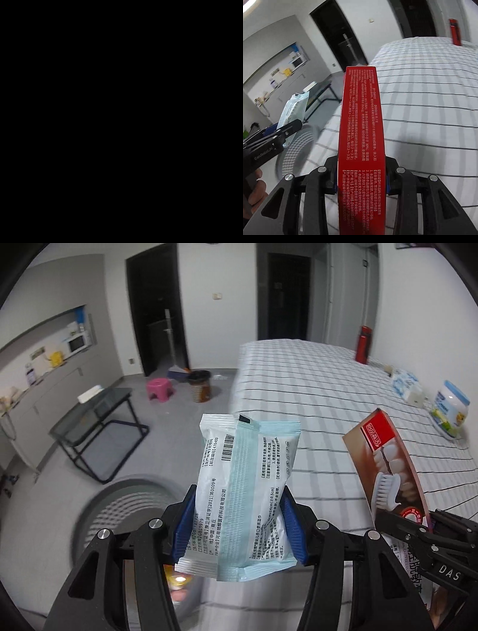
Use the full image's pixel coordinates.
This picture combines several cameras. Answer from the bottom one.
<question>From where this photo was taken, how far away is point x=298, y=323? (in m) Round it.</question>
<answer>2.90</answer>
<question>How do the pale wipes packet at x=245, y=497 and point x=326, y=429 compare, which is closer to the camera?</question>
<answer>pale wipes packet at x=245, y=497</answer>
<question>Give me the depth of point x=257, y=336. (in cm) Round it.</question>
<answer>199</answer>
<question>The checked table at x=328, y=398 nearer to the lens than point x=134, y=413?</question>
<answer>yes</answer>
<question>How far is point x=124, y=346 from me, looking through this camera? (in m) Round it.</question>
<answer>2.14</answer>
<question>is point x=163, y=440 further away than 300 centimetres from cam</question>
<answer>no</answer>
